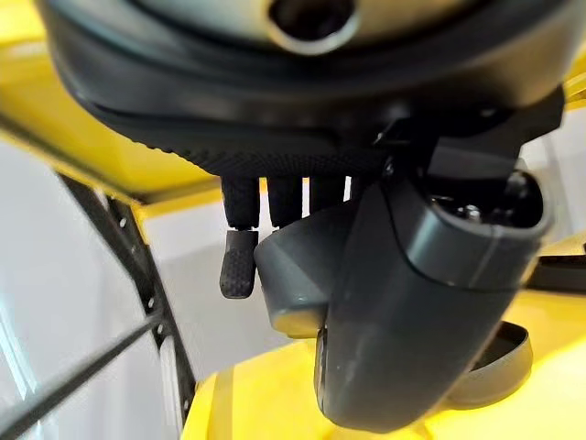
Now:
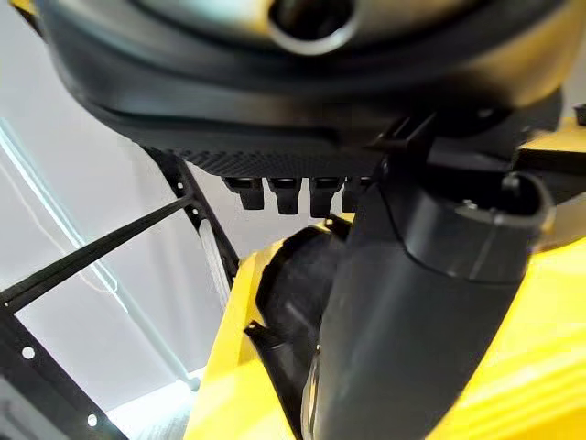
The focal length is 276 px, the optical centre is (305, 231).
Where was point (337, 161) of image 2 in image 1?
on the gripper
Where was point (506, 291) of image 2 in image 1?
on the gripper
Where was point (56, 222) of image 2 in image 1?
out of view
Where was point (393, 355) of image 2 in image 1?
on the gripper
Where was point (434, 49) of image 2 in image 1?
on the gripper
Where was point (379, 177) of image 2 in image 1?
on the gripper
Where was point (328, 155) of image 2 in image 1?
on the gripper
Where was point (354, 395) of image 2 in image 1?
on the gripper
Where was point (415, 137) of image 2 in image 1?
on the gripper
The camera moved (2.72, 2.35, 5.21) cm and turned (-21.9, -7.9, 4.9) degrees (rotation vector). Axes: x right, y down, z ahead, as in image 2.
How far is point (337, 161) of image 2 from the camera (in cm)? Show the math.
In image 1: it moves with the camera, so can't triangulate
Estimated depth ≈ 7.3 cm
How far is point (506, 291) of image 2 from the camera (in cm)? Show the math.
In image 1: it moves with the camera, so can't triangulate
Estimated depth ≈ 5.5 cm
